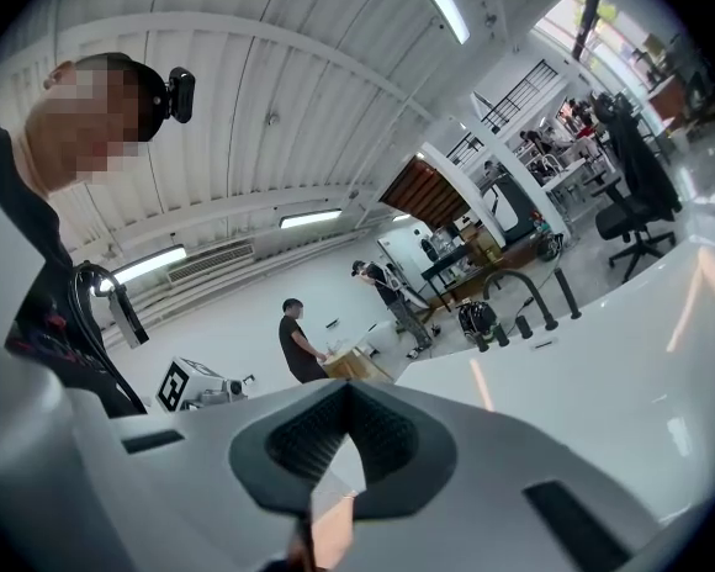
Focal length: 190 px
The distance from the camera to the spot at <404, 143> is 260.1 centimeters.
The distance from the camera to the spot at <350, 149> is 222.0 centimeters.
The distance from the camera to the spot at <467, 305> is 163.2 centimeters.
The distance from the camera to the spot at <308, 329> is 313.4 centimeters.
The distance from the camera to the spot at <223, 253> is 212.2 centimeters.
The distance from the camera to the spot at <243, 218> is 209.5 centimeters.
